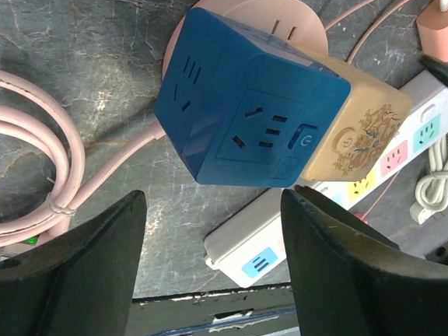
Since the plug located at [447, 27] won't move, the blue cube socket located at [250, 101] must go to the right in the image to meet it.
the depth move for the plug to reach the blue cube socket, relative to the camera, is closer
Considering only the image's vertical axis, the way the blue cube socket lies from the plug is down.
